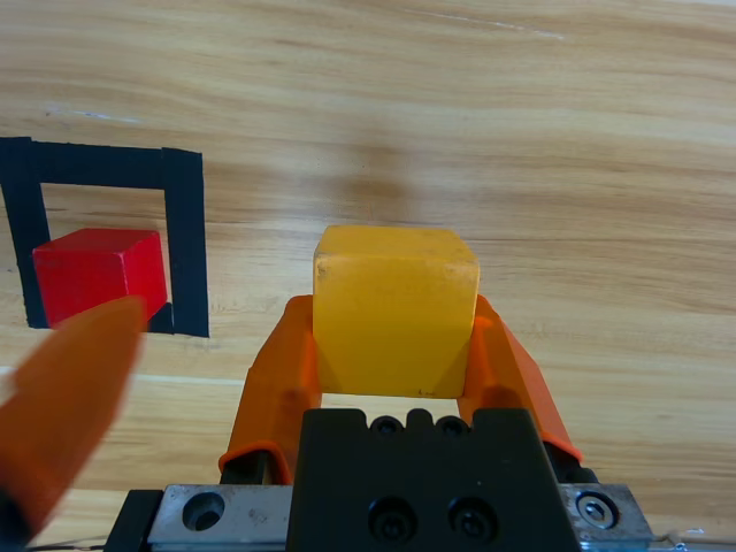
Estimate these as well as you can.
pixel 207,139 depth from viewpoint - 22 cm.
the yellow cube at 393,308 depth value - 12 cm.
pixel 152,475–the yellow cube at 393,308 distance - 26 cm.
dist pixel 566,384 to pixel 715,44 - 19 cm.
pixel 152,475 distance from lens - 29 cm.
distance from camera to pixel 566,384 - 28 cm.
